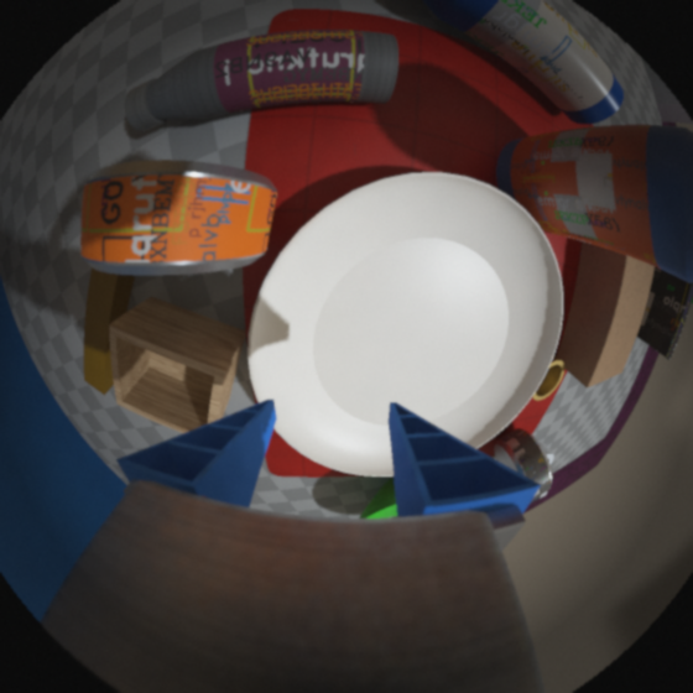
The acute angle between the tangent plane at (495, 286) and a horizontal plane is 1 degree.
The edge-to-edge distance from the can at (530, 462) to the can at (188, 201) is 0.264 m.
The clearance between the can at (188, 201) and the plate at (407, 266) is 0.007 m.
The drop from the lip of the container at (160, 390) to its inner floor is 0.041 m.
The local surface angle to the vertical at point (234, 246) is 32 degrees.
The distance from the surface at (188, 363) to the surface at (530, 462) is 0.284 m.
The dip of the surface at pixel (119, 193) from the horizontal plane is 4 degrees.
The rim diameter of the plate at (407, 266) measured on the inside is 0.219 m.
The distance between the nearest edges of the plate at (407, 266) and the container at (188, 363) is 0.008 m.
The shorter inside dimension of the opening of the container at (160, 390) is 0.050 m.
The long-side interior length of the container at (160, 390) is 0.063 m.
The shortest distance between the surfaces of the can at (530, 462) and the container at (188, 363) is 0.255 m.
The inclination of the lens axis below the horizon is 61 degrees.
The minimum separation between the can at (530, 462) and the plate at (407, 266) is 0.039 m.
